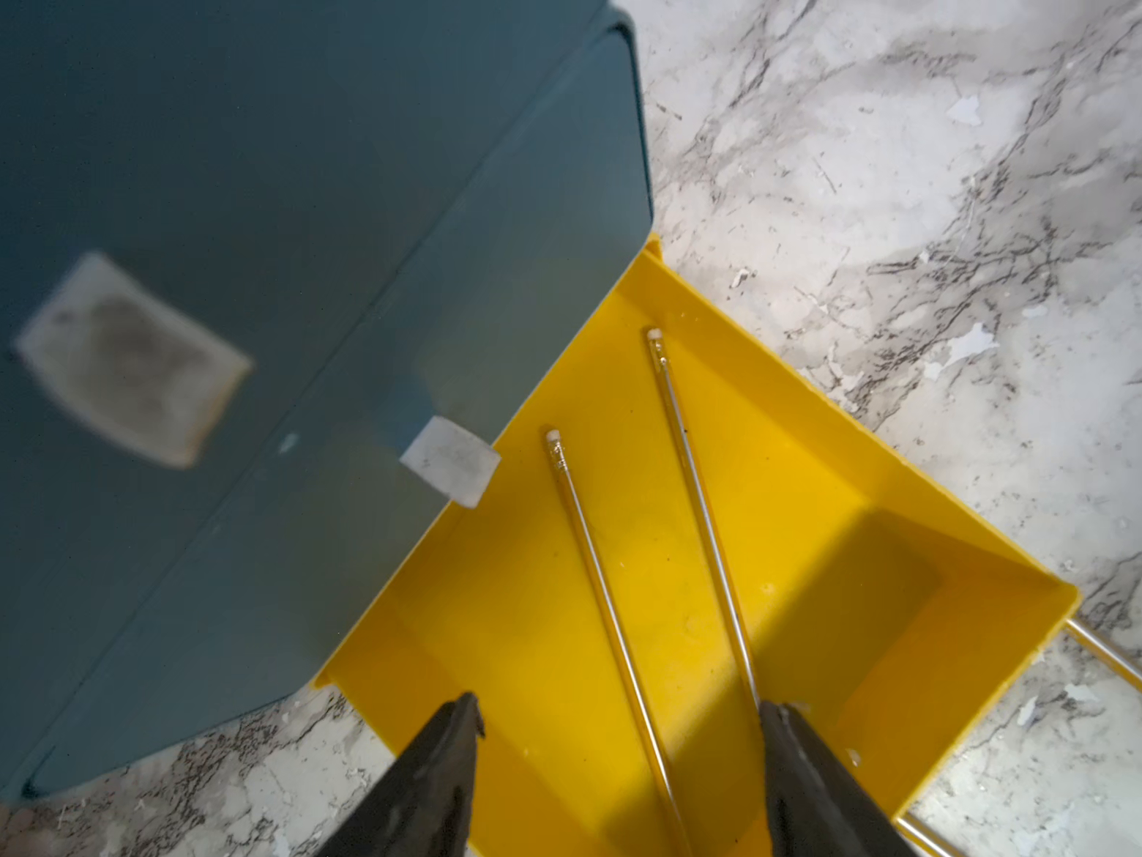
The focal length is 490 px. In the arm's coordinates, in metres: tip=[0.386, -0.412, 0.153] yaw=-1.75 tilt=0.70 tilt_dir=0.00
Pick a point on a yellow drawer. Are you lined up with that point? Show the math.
Yellow drawer: at (892, 609)
Spot straight below the gripper: (655, 636)
Error right in the picture ≈ 0.098 m
Error up in the picture ≈ 0.012 m
Picture right, in the arm's axes = (cos(yaw), sin(yaw)) = (cos(-1.75), sin(-1.75)) = (-0.178, -0.984)
Picture up, in the arm's axes = (-sin(yaw), cos(yaw)) = (0.984, -0.178)
Move = error right × picture right + error up × picture up = 0.098 × (-0.178, -0.984) + 0.012 × (0.984, -0.178) = (-0.006, -0.099) m
New position = tip + move = (0.386, -0.412) + (-0.006, -0.099) = (0.380, -0.511) m
Length of the move = √((-0.006)² + (-0.099)²) = 0.099 m
Lined up (within 0.02 m)? 0.099 ≥ 0.02, so no
